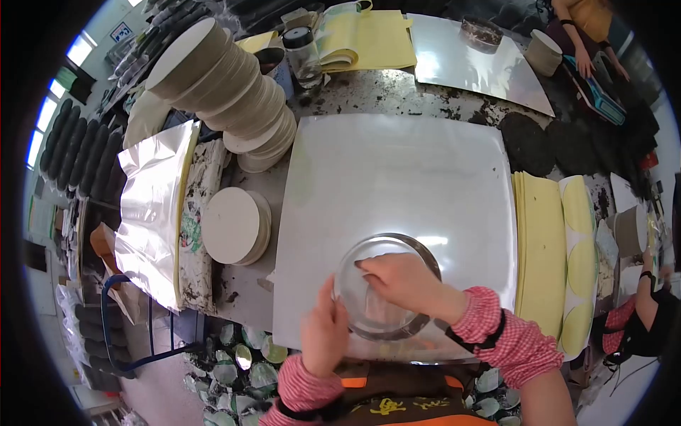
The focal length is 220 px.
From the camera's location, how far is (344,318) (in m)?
0.293

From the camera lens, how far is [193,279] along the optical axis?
39.8 centimetres

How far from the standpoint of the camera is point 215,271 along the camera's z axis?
17.79 inches

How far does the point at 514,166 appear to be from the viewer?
423 mm

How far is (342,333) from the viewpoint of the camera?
0.906ft

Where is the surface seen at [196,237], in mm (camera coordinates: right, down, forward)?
(-374, 36, 412)

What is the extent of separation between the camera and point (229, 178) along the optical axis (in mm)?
500

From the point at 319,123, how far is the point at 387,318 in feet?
1.644

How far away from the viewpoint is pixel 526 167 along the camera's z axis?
0.421 metres

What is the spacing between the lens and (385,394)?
0.312 metres

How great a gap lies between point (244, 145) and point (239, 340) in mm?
1139

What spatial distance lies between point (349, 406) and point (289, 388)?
5.26 inches

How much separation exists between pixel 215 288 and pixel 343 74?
67.5 centimetres

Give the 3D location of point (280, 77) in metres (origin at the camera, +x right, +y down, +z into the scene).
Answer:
(-0.191, -0.362, 0.437)

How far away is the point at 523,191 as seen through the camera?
39.6 cm

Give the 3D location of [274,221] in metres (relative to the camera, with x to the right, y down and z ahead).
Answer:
(-0.177, -0.002, 0.452)
